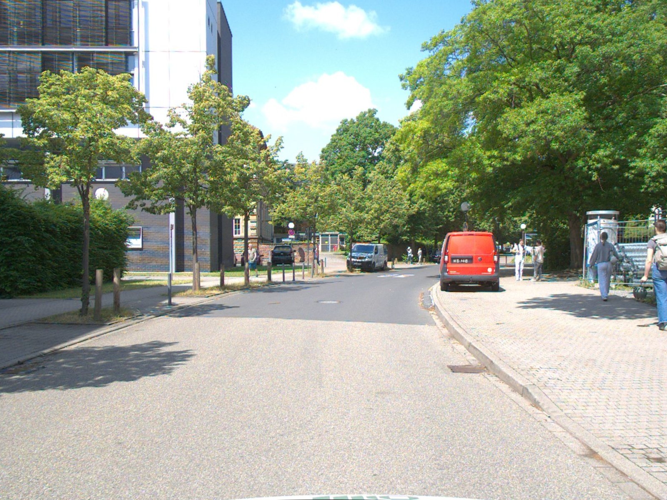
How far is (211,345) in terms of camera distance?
10.5 meters

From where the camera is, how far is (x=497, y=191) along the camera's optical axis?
34085mm

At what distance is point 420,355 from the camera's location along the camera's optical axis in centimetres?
975

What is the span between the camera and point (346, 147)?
7819cm

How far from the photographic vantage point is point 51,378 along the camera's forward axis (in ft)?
27.0

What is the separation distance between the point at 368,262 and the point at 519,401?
131ft

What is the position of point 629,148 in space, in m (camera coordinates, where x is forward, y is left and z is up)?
(28.18, -12.38, 4.04)

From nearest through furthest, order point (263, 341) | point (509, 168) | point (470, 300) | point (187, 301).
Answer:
point (263, 341) < point (470, 300) < point (187, 301) < point (509, 168)

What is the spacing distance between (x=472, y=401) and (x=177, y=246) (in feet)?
115

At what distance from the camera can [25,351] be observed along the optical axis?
10.3 metres

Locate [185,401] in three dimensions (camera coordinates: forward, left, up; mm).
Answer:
(6764, 1491, -1448)

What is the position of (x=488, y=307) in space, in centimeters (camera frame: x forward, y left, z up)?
(1496, -344, -122)

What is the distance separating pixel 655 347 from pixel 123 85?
35.9ft

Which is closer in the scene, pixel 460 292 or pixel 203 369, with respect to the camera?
pixel 203 369

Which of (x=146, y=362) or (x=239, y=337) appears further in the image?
(x=239, y=337)

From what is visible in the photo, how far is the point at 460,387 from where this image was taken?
7448mm

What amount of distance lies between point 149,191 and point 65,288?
15.3ft

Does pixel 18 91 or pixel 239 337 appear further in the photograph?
pixel 18 91

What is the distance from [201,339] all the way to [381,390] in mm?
4946

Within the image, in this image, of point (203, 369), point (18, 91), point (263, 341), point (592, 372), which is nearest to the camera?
point (592, 372)

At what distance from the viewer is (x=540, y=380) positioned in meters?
7.30

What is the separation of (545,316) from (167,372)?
25.2 ft

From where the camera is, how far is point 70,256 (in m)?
23.7
